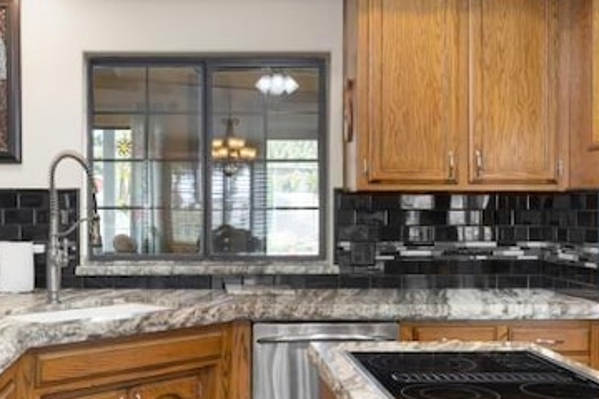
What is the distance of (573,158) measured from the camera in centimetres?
346

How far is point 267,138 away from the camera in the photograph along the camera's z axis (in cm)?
375

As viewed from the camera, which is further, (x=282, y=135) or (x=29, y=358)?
(x=282, y=135)

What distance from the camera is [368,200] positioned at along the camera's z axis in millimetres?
3705

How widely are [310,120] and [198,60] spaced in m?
0.60

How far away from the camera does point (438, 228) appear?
3766 millimetres

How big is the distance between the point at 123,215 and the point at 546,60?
6.58 feet

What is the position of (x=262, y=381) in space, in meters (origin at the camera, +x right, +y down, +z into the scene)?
(-0.15, 0.72, 3.10)

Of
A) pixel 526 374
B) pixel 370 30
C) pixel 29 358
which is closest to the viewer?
pixel 526 374

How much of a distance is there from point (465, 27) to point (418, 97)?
36 centimetres

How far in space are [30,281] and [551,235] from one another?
7.79ft

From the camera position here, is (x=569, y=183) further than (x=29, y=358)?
Yes

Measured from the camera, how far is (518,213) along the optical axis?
3.83m

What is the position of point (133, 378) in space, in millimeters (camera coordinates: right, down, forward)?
(-591, 640, 2744)

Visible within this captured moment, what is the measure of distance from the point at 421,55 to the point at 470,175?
55 cm

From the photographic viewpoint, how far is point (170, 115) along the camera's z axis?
12.1ft

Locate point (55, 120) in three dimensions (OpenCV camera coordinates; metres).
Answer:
(-1.12, -0.36, 3.50)

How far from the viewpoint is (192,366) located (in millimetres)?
2950

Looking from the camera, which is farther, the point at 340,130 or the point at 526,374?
the point at 340,130

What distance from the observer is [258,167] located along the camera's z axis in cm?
374

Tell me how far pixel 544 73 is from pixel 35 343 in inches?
93.8

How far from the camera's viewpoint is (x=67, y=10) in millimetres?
3496

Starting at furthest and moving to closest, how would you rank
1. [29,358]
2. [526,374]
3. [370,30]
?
[370,30] > [29,358] > [526,374]
